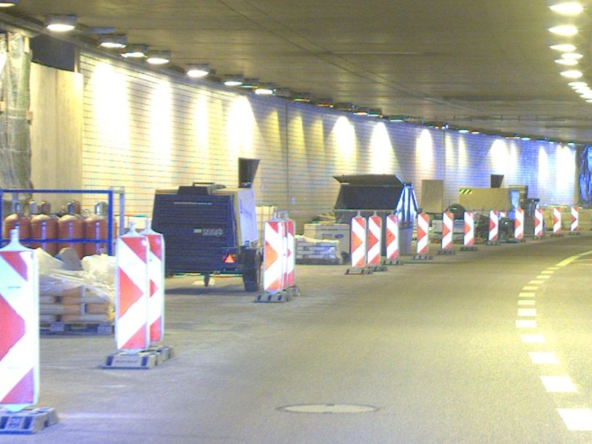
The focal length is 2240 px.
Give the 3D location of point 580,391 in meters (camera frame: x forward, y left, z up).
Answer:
(17.80, -2.27, -1.35)

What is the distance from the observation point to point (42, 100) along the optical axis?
36.8 m

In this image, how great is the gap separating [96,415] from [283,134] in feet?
150

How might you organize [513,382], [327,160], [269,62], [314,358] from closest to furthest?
[513,382]
[314,358]
[269,62]
[327,160]

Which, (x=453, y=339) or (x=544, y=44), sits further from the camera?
(x=544, y=44)

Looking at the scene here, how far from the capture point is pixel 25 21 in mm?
35633

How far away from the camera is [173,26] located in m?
38.7

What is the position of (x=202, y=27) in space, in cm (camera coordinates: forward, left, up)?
(3875, 162, 335)

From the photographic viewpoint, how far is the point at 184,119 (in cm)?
4909

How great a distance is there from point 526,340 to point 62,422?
10.2 metres

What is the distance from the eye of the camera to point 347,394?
1737 centimetres

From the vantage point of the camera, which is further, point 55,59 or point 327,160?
point 327,160

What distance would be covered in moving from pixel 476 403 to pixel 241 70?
120ft

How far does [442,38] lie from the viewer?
41.7 meters

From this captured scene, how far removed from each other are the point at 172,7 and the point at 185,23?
10.3 ft

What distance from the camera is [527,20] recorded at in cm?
3648

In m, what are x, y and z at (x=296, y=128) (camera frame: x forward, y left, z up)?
(62.67, -0.02, 2.60)

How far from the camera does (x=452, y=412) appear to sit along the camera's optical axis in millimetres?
15928

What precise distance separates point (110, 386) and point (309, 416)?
280 cm

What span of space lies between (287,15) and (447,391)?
19213mm

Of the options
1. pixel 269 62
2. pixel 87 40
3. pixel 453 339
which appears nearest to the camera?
pixel 453 339

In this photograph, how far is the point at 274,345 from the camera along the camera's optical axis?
75.8ft
